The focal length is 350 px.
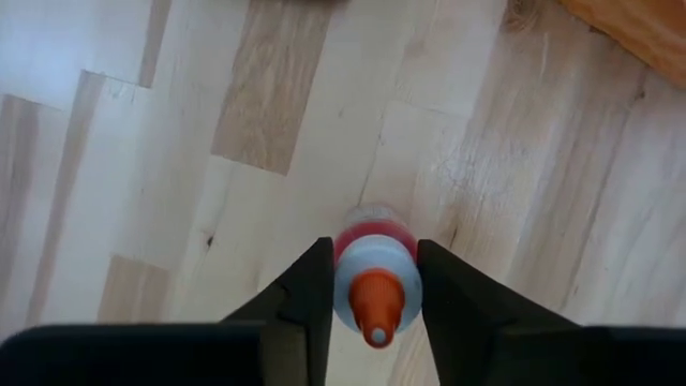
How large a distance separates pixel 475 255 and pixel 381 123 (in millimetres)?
80

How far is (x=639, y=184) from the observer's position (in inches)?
6.42

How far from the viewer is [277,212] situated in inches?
7.05

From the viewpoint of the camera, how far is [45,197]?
0.619 feet

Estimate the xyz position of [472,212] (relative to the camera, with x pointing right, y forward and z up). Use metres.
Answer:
(0.063, 0.171, -0.009)

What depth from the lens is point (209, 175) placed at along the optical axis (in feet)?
0.590

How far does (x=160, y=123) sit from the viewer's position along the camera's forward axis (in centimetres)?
17.9

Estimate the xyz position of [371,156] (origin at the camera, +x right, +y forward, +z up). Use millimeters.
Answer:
(14, 172, 19)

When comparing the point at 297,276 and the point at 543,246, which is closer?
the point at 297,276

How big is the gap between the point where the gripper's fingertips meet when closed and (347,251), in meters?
0.018

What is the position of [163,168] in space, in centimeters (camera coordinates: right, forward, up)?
(-9.4, 18.2, 1.4)

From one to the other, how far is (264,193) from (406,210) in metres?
0.073

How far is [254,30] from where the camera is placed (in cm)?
17.1

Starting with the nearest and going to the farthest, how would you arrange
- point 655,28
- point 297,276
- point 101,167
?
point 297,276
point 655,28
point 101,167

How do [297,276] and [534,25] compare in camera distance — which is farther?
[534,25]

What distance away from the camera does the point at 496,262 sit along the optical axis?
0.566 feet

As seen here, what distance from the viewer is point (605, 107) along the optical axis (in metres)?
0.161

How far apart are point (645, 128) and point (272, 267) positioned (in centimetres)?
19.2

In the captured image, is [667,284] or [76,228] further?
[76,228]

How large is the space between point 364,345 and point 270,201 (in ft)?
0.296

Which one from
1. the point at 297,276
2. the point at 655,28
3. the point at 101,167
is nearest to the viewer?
the point at 297,276

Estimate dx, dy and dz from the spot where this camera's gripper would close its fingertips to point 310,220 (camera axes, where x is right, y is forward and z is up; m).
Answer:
(-0.027, 0.069, 0.006)

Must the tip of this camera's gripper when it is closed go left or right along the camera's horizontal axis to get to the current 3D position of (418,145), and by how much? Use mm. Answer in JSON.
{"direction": "right", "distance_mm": 26}

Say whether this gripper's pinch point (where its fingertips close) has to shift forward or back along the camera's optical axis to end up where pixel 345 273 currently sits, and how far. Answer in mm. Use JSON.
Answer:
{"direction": "back", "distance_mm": 19}

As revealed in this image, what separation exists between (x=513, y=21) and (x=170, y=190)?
0.618 ft

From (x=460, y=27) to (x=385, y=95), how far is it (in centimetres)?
4.7

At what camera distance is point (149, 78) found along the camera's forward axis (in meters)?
0.177
